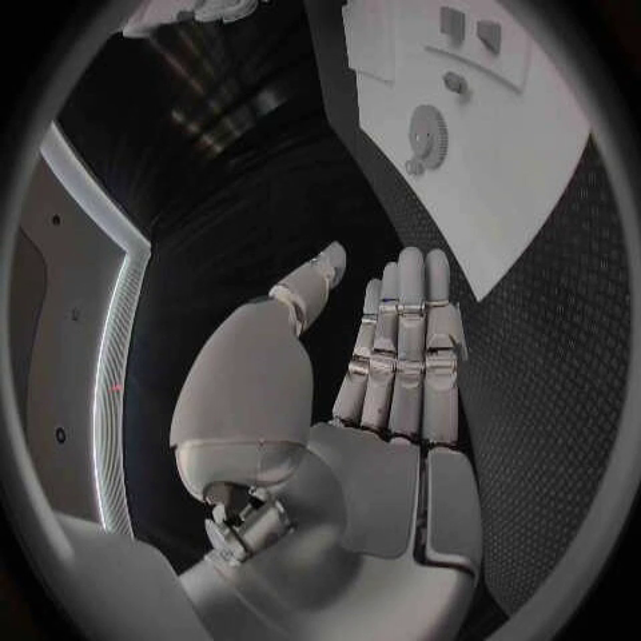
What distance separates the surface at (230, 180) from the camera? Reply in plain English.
The range from the camera to the surface at (230, 180) is 122.9 cm.
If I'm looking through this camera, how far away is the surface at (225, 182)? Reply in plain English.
The surface at (225, 182) sits 122.5 cm from the camera.
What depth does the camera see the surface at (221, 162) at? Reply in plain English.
In this image, the depth of the surface at (221, 162) is roughly 113.7 cm.
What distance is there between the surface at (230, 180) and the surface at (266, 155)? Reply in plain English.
The actual distance between the surface at (230, 180) and the surface at (266, 155) is close to 34.7 cm.
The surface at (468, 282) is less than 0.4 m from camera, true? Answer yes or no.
yes
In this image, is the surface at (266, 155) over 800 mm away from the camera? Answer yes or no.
yes
